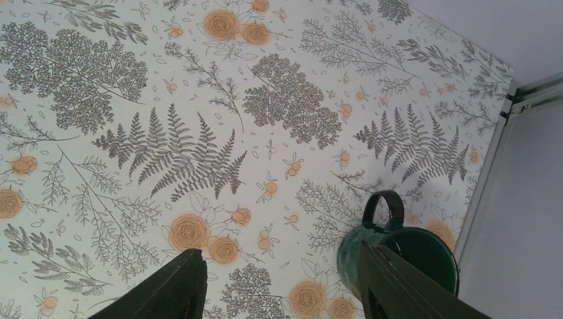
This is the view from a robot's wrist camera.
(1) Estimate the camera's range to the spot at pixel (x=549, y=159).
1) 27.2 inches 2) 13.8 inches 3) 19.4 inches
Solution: 2) 13.8 inches
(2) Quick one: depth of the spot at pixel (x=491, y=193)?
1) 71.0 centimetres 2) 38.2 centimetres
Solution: 2) 38.2 centimetres
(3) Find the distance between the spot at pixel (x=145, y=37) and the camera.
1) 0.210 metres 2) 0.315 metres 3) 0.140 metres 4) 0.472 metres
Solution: 2) 0.315 metres
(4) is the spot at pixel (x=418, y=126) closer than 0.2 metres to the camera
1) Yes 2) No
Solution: 2) No
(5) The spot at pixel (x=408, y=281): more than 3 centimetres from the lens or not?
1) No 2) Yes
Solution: 2) Yes
